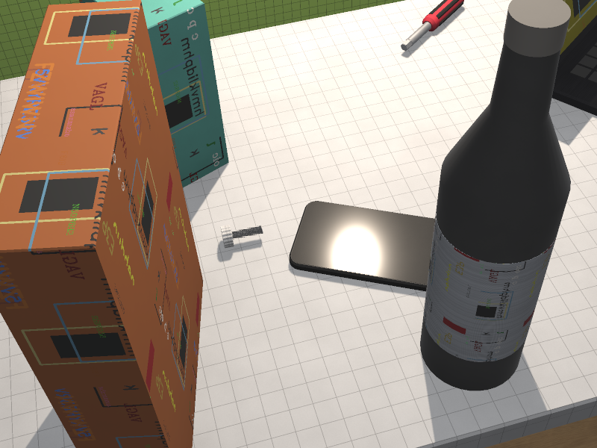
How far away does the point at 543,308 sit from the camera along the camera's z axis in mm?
637

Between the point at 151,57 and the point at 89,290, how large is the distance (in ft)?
0.609

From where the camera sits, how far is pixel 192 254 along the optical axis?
0.621 meters

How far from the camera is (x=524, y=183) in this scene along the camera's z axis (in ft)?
1.450

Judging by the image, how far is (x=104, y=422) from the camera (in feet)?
1.501

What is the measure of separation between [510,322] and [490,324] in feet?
0.043

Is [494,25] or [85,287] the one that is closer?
[85,287]

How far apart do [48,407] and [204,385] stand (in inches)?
4.62

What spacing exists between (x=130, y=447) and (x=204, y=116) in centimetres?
32.3

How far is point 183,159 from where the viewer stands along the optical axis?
0.723 m

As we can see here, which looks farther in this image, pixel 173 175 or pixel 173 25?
pixel 173 25

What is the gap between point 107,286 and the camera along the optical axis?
1.192ft

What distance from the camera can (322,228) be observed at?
69.3cm

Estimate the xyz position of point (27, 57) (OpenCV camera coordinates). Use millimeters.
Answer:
(-377, -231, 1113)

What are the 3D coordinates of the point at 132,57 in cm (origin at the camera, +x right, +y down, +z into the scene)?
(-9.1, -9.1, 43.8)

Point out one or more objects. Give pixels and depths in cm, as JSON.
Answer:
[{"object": "bottle", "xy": [498, 211], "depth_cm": 45.1}, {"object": "phone", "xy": [364, 245], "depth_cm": 67.9}]

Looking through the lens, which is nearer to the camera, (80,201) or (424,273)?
(80,201)

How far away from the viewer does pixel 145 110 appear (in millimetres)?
467
